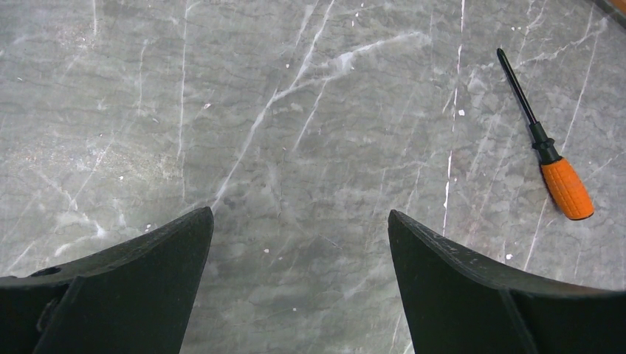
<question>Would you say pixel (x=620, y=168) or pixel (x=27, y=235) is farther from the camera? Tell me briefly.</question>
<answer>Pixel (x=620, y=168) is deeper.</answer>
<question>Would you say pixel (x=204, y=63) or pixel (x=448, y=248) is farther from the camera? Tell me briefly.</question>
<answer>Pixel (x=204, y=63) is deeper.</answer>
<question>Would you say pixel (x=545, y=77) or pixel (x=253, y=63) is farther from the camera? Tell me briefly.</question>
<answer>Pixel (x=545, y=77) is deeper.</answer>
<question>So how far is pixel (x=253, y=63) from pixel (x=204, y=63)? Tell me briefly.</question>
<answer>About 3.1 centimetres.</answer>
<question>Find out if pixel (x=607, y=57) is farther than 24 centimetres from the camera</question>
<answer>Yes</answer>
<question>What distance is there between pixel (x=620, y=168) and pixel (x=545, y=77)? Tell me briefly.</question>
<answer>Around 16.7 centimetres, point to point.</answer>
